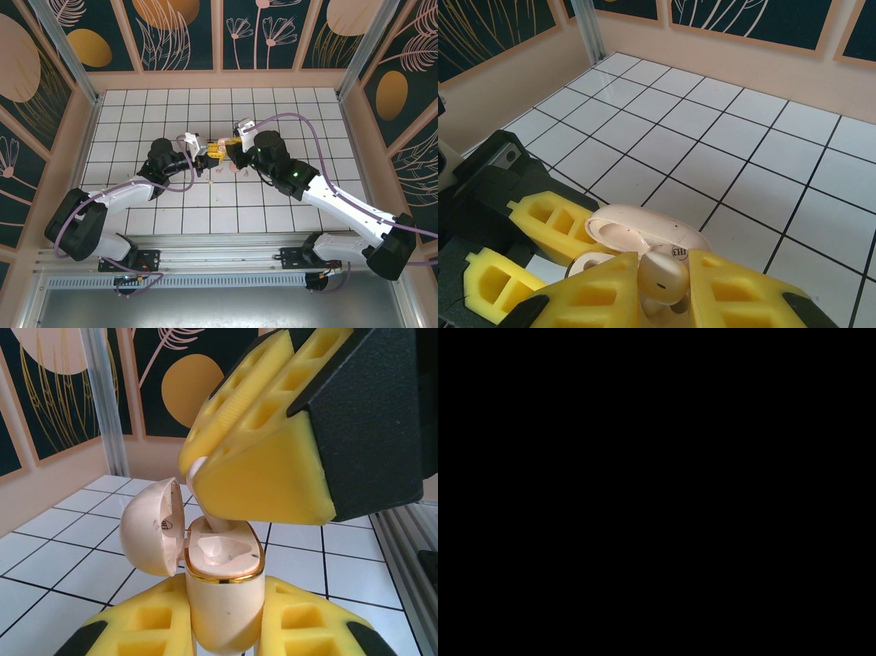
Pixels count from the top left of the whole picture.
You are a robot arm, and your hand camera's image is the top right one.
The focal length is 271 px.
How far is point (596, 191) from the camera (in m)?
0.464
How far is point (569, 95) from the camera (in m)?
0.670
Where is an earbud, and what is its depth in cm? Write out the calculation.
Location: (661, 272)
Edges: (663, 252), (663, 304)
Size in pixels = 304 - 252 = 52 px
Actual size ≈ 1.6 cm
Depth = focal length * actual size / size in pixels = 271 * 1.6 / 52 = 8.3 cm
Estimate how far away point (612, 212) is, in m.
0.102
